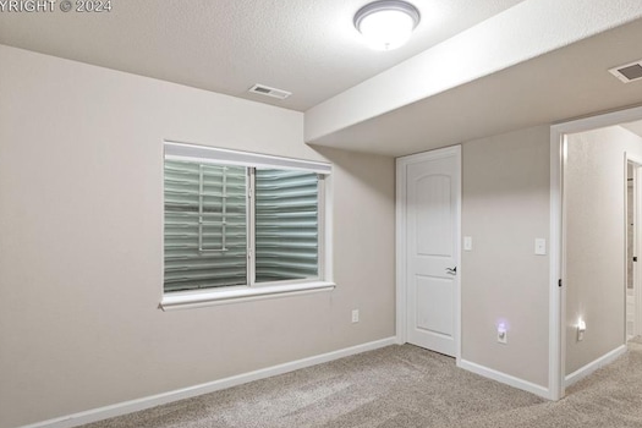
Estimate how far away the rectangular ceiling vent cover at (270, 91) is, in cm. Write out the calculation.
Opposite edges: (251, 87), (289, 96)
Physical size ≈ 30.3 cm
Size in pixels = √((289 - 251)² + (96 - 87)²) = 39 px
Focal length ≈ 400 px
Depth = focal length × physical size / size in pixels = 400 × 30.3 / 39 = 310.8 cm
